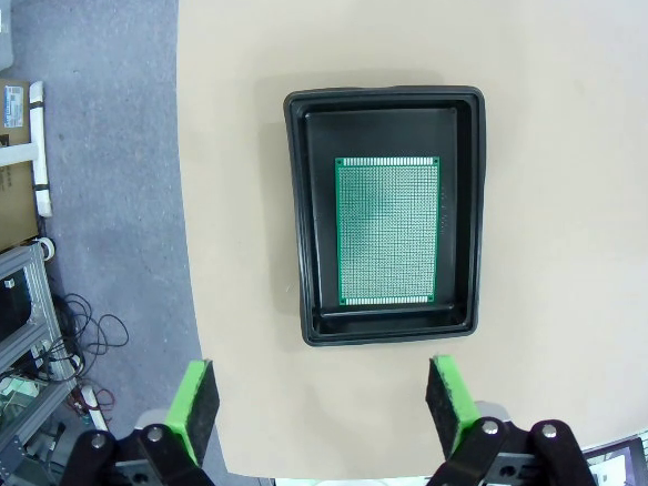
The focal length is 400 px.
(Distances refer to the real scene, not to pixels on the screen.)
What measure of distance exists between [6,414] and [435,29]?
1.80m

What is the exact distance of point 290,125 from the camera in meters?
0.26

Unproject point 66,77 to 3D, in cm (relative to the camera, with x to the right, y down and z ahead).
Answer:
(-85.9, -55.4, 106.0)

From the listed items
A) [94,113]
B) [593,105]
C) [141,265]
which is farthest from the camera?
[141,265]

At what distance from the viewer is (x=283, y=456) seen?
0.39 metres

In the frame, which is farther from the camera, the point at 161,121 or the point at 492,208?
the point at 161,121

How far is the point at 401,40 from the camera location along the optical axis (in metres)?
0.27

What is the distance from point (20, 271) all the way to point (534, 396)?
1.48 meters

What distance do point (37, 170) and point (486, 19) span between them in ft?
4.73

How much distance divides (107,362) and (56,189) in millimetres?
710

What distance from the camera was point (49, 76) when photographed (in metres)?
1.06

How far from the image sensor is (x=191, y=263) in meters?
0.32

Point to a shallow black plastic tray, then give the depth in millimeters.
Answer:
(300, 218), 277 millimeters

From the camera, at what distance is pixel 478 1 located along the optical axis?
0.842 feet

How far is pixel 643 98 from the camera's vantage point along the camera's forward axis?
0.27 metres

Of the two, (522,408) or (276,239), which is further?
(522,408)

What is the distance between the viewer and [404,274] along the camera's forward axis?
32.0cm

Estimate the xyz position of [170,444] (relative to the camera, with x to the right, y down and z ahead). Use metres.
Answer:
(-0.037, 0.049, 0.084)
